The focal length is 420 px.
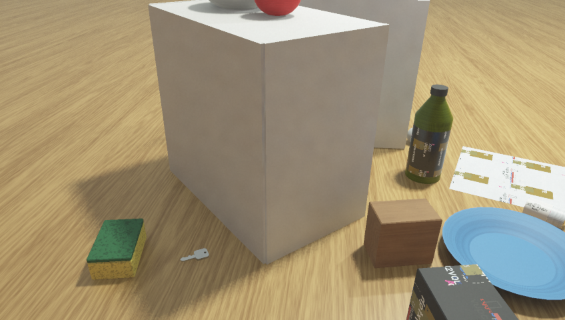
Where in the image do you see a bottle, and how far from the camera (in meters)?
(430, 138), 0.779 meters

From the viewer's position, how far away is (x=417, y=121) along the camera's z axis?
0.788 metres

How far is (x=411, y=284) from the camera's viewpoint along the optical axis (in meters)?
0.587

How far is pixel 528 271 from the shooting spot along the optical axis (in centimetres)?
60.7

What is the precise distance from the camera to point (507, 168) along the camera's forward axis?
0.883 metres

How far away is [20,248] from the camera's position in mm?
643

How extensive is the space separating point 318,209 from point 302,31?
0.265 m

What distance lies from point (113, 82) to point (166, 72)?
2.383 feet

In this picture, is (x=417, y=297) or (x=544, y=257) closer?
(x=417, y=297)

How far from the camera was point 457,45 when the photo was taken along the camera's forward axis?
1.877 metres

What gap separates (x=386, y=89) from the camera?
0.890 metres

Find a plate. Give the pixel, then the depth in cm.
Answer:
(510, 250), 64.7 cm

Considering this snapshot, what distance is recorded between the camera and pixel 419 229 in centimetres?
58.7

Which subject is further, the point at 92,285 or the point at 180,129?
the point at 180,129

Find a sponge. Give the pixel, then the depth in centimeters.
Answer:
[117,249], 58.7 centimeters

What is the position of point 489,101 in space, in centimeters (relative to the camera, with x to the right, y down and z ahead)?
(61.5, -17.5, 124.3)

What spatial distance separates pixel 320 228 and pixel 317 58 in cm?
27.5

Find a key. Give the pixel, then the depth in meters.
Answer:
(197,255), 0.628 meters

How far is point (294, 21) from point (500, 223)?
47.1cm

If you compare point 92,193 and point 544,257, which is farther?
point 92,193

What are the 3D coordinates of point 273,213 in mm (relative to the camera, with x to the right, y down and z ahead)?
(-13, 74, 582)
